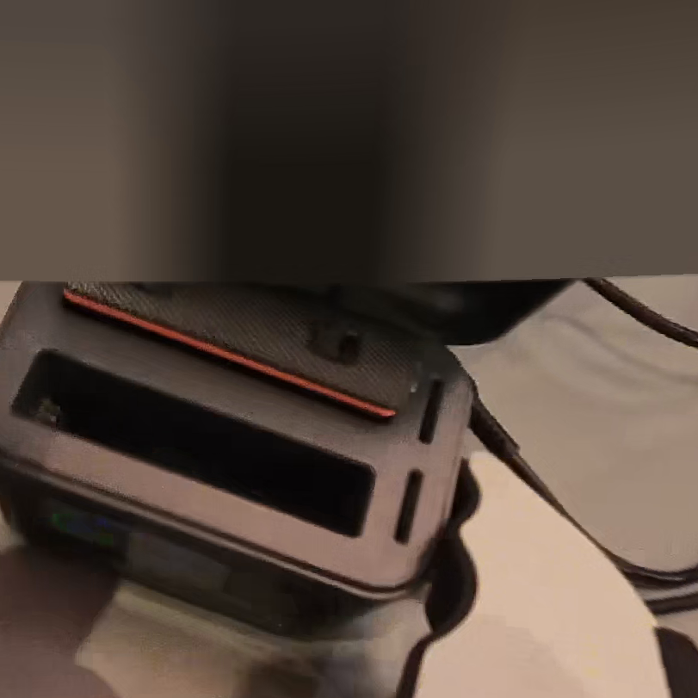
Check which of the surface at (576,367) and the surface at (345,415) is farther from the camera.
The surface at (576,367) sits farther back.

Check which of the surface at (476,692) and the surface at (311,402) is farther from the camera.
The surface at (311,402) sits farther back.

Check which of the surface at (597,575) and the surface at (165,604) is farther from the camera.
The surface at (165,604) sits farther back.

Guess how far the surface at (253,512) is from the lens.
It's about 3.9 inches away.

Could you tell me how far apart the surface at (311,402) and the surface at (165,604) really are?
I get 2.3 inches.

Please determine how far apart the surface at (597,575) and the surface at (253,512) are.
Close to 1.8 inches.

